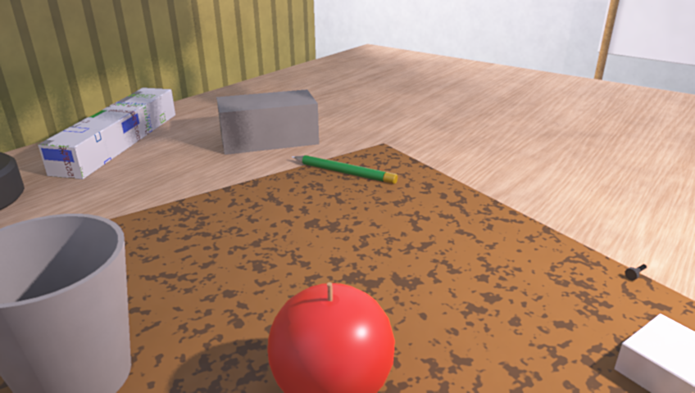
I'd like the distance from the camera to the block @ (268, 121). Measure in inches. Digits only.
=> 23.5
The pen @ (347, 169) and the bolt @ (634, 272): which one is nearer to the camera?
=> bolt
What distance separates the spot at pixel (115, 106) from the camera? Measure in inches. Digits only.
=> 25.2
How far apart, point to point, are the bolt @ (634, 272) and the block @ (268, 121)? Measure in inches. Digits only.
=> 15.3
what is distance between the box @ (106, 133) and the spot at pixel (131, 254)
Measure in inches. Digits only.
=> 8.2
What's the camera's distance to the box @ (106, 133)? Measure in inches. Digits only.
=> 22.7
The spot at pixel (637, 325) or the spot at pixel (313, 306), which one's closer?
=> spot at pixel (313, 306)
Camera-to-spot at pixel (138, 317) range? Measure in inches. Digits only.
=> 14.1
